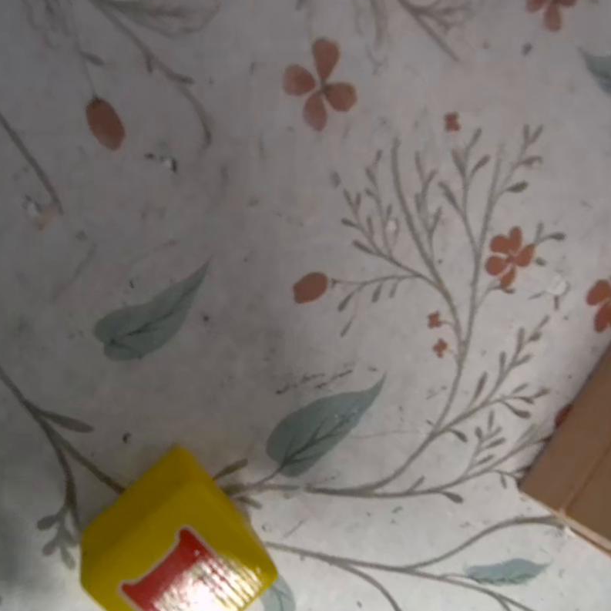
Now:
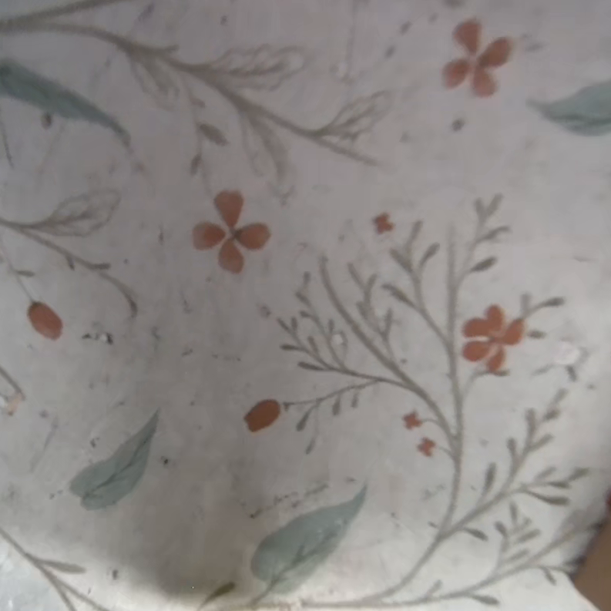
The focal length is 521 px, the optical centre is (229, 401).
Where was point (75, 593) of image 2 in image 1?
[76, 455]
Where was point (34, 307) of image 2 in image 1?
[95, 103]
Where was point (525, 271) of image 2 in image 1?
[544, 202]
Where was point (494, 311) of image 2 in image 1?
[516, 232]
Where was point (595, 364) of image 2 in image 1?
[572, 298]
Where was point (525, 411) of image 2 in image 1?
[518, 330]
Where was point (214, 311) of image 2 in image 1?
[287, 166]
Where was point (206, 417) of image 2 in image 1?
[256, 278]
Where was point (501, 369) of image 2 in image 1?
[509, 287]
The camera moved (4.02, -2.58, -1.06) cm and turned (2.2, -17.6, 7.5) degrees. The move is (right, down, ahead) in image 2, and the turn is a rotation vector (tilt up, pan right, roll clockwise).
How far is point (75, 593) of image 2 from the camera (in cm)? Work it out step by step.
Same point in image 1: (76, 455)
Lens distortion: small, but non-square pixels can throw off triangulation
Depth ~ 12.3 cm
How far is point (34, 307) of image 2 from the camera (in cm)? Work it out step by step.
Same point in image 1: (95, 103)
Lens distortion: small, but non-square pixels can throw off triangulation
Depth ~ 10.8 cm
